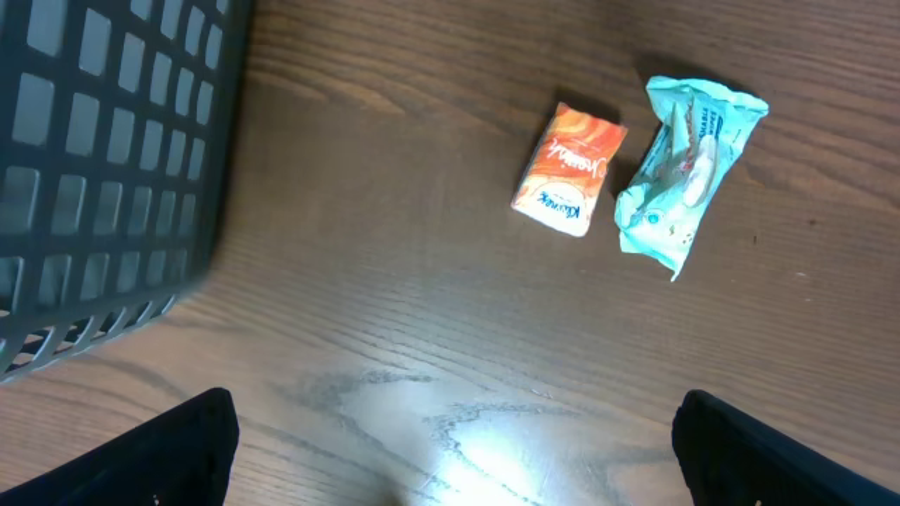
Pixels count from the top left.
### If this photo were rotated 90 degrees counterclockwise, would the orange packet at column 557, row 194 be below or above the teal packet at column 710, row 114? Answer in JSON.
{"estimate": "below"}

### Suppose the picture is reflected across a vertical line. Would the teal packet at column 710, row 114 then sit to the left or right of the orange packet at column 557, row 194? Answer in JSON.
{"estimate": "left"}

